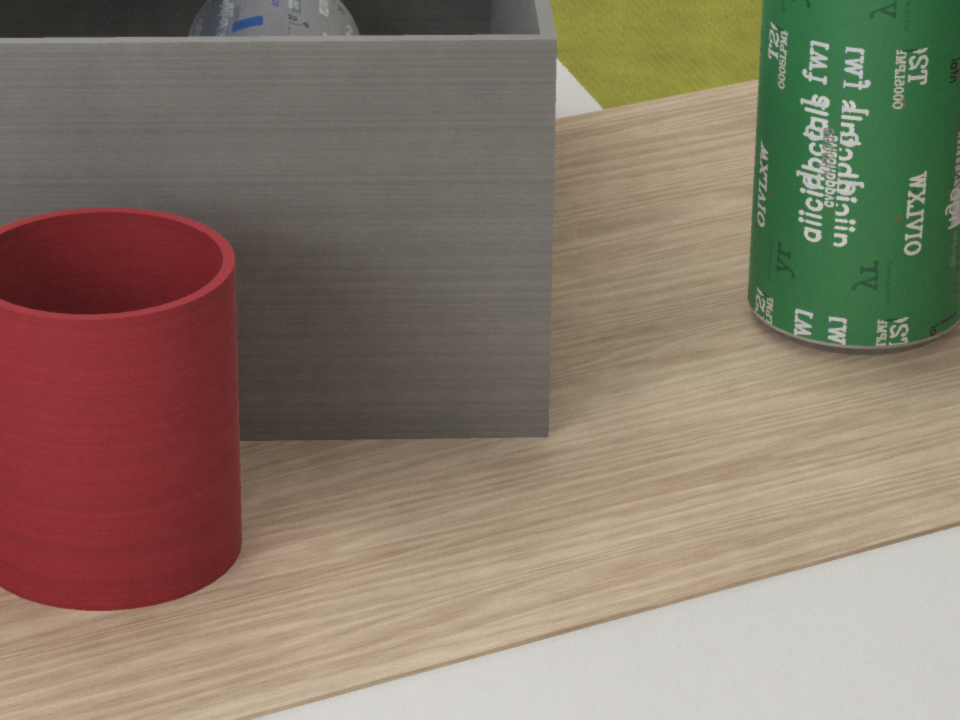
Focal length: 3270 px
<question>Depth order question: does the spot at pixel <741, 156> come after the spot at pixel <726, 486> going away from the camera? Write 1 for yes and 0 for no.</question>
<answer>1</answer>
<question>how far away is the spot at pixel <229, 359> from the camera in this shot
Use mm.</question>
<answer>836 mm</answer>
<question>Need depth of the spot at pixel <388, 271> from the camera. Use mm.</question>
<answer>905 mm</answer>
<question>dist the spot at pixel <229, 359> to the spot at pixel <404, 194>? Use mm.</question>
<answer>86 mm</answer>
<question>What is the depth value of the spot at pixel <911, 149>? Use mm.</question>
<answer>948 mm</answer>
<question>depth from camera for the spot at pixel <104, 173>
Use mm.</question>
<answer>888 mm</answer>
